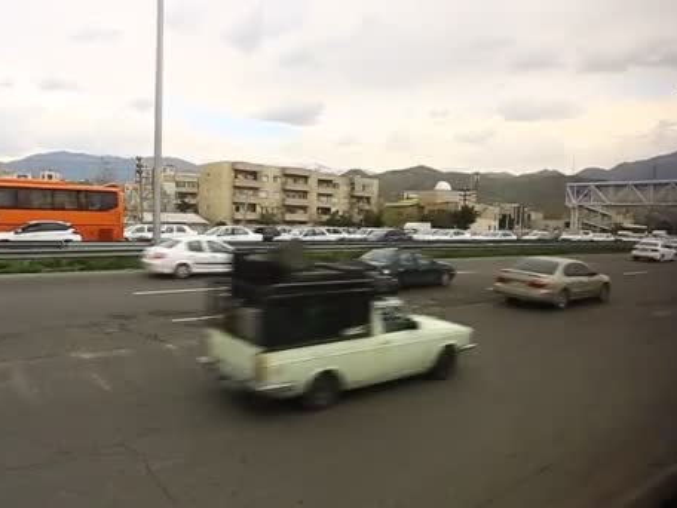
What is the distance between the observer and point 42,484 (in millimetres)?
3597

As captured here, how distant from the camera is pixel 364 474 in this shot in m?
4.06

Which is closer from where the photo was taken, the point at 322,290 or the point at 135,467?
the point at 135,467

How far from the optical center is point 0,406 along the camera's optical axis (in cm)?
497

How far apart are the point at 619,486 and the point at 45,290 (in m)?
12.5

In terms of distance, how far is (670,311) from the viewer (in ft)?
42.9

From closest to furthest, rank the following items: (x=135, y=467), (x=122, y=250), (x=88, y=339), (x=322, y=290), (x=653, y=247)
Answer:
(x=135, y=467) → (x=322, y=290) → (x=88, y=339) → (x=122, y=250) → (x=653, y=247)

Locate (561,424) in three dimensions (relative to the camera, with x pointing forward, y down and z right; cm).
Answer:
(536, 178, 233)

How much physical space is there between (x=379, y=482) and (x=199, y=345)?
4.61 metres

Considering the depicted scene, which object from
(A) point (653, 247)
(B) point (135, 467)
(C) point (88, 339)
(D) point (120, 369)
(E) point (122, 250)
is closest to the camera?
(B) point (135, 467)

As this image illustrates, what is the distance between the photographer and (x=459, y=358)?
773 centimetres

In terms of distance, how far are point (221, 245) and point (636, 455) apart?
45.7 feet

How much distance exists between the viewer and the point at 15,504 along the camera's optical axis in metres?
3.33

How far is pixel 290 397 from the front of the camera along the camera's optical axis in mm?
5334

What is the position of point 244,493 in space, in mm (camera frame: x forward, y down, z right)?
(3689, 1815, -718)

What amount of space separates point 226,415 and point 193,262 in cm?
1128

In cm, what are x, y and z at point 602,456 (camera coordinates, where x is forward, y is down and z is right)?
(463, 183, 236)

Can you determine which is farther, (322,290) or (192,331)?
(192,331)

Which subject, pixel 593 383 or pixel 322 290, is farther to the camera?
pixel 593 383

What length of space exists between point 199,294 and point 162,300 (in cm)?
119

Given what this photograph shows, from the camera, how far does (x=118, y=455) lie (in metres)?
4.13

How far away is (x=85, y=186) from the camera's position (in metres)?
24.0

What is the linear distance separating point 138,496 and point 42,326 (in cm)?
612
